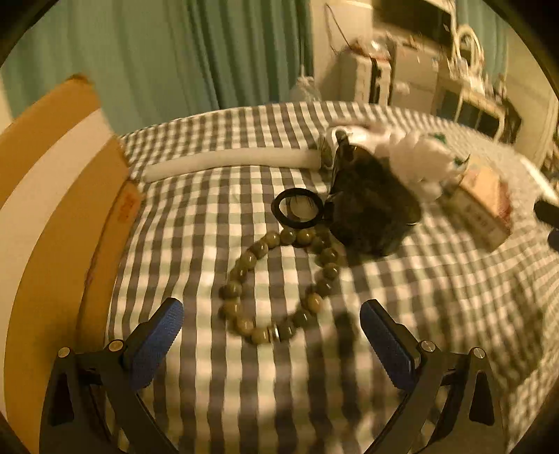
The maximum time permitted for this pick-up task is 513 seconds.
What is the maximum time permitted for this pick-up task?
The maximum time permitted for this task is 513 seconds.

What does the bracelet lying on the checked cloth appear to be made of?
The bracelet appears to be made of small, round, brownish beads strung together.

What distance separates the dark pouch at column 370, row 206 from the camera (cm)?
10.9 cm.

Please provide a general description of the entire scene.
A table covered with a black and white checked cloth holds a beaded loop, a small black band, a dark bundled item and several other objects, with a cardboard-coloured item at the left edge. The dark fingers of an open gripper extend into the view from the bottom. Green curtains and a blurred room are visible in the background.

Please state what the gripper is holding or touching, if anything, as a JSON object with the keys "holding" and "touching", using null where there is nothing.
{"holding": null, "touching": null}

